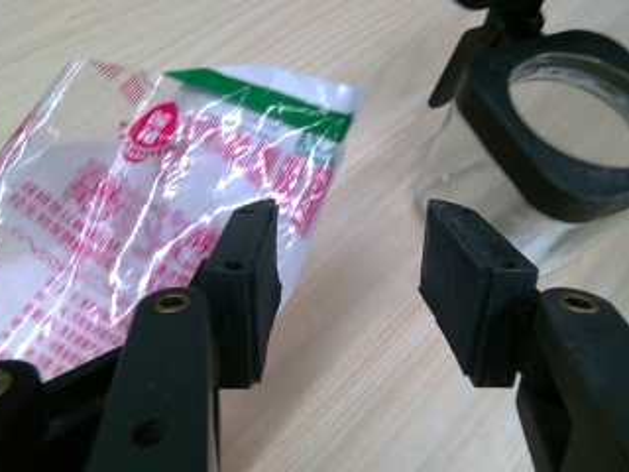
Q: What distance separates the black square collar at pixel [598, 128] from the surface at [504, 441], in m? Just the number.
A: 0.201
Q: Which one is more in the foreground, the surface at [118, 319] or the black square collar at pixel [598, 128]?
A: surface at [118, 319]
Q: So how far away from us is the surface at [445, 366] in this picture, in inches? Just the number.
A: 7.2
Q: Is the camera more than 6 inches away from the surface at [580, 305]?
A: Nope.
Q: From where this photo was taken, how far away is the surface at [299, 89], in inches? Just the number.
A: 6.7
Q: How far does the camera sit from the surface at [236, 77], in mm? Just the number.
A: 177
